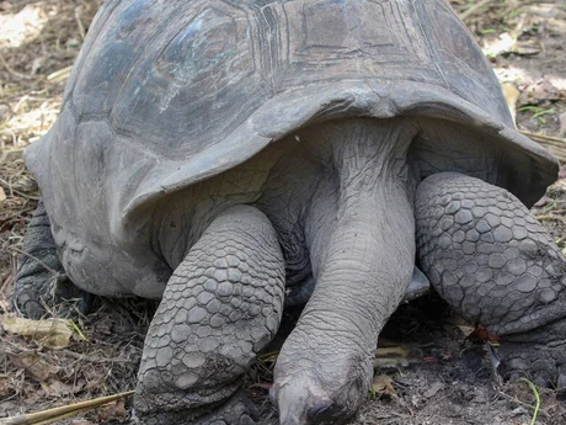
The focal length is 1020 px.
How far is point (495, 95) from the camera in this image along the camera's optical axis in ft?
11.8

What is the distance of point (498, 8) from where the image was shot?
6805 millimetres

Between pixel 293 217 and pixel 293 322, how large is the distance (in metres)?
0.47

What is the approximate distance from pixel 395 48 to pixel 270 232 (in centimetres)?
71

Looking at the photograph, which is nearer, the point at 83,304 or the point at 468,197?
the point at 468,197

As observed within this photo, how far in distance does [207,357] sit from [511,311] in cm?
94

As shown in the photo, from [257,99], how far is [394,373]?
1.00 m

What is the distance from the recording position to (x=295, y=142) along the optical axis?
3237mm

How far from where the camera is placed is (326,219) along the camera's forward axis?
323 centimetres

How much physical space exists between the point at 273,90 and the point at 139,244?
733 millimetres

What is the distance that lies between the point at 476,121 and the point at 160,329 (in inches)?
46.0

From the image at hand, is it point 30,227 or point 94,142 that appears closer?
point 94,142

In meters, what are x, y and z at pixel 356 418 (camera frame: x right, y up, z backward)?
(0.22, -0.61, -3.01)

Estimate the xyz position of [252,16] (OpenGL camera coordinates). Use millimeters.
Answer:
(-98, 637, -3329)

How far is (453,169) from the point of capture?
348 cm

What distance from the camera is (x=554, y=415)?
3.02 meters

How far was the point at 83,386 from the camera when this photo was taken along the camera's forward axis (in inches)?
138

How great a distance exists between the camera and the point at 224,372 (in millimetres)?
2971

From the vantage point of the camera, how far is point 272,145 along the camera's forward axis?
3231 millimetres

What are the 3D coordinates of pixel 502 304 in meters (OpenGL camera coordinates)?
(0.67, -0.28, -3.12)
